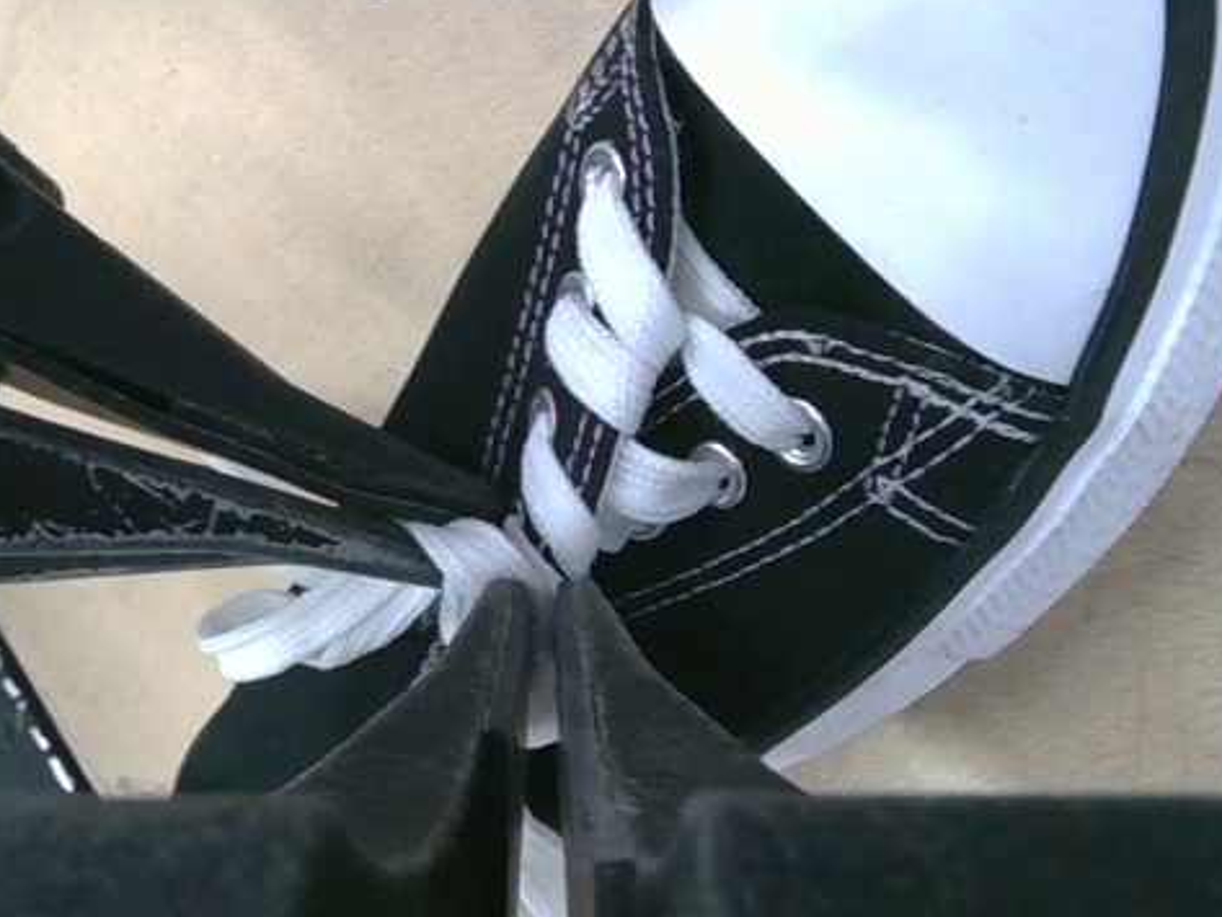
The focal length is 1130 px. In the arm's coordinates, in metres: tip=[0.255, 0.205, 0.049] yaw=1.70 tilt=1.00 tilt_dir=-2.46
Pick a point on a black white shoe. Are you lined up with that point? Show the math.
Black white shoe: at (871, 282)
Going straight down, the gripper lands at: (713, 555)
Offset right in the image ≈ 0.041 m
Offset up in the image ≈ 0.040 m
Image right, in the arm's axes = (cos(yaw), sin(yaw)) = (cos(1.70), sin(1.70)) = (-0.129, 0.992)
Image up, in the arm's axes = (-sin(yaw), cos(yaw)) = (-0.992, -0.129)
Move = offset right × image right + offset up × image up = 0.041 × (-0.129, 0.992) + 0.040 × (-0.992, -0.129) = (-0.045, 0.036) m
Target = tip + move = (0.255, 0.205) + (-0.045, 0.036) = (0.210, 0.241) m
Length of the move = √((-0.045)² + 0.036²) = 0.058 m
Lined up (within 0.02 m)? 0.058 ≥ 0.02, so no
